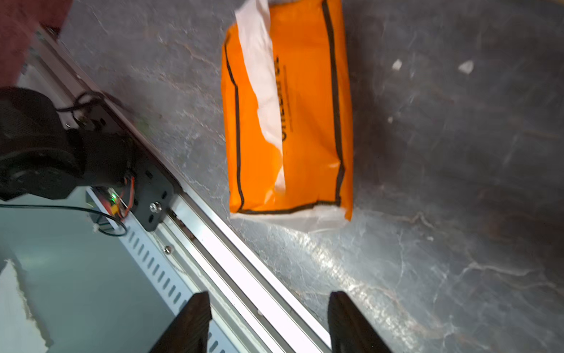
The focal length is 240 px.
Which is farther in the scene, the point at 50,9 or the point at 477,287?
the point at 50,9

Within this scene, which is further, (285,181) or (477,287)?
(477,287)

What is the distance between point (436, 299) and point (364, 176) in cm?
10.5

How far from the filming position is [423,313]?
209 millimetres

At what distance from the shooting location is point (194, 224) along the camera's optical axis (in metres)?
0.283

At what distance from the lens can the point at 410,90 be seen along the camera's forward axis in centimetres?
20.9

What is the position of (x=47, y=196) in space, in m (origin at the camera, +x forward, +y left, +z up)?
(0.217, 0.225, -0.017)

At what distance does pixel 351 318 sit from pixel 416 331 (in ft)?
0.562

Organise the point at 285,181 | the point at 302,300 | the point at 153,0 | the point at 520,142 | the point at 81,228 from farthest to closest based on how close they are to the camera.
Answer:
the point at 81,228 > the point at 153,0 > the point at 302,300 > the point at 520,142 > the point at 285,181

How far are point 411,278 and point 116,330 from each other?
37.0cm

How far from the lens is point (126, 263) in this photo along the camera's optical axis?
1.041 feet

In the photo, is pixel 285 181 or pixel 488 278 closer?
pixel 285 181

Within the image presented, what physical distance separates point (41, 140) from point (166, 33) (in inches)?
7.26

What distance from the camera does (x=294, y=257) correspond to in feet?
0.799

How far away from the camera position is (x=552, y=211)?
183mm

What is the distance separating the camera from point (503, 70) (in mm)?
189

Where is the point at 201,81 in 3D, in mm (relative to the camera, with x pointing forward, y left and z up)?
(277, 96, 105)

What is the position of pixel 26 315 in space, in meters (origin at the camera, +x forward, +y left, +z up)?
(0.386, 0.432, -0.218)

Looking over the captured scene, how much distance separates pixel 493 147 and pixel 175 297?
341mm

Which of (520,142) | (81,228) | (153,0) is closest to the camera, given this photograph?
(520,142)

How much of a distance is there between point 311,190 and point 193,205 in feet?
0.580

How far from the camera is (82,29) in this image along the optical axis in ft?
1.152

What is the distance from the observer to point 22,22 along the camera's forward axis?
375mm
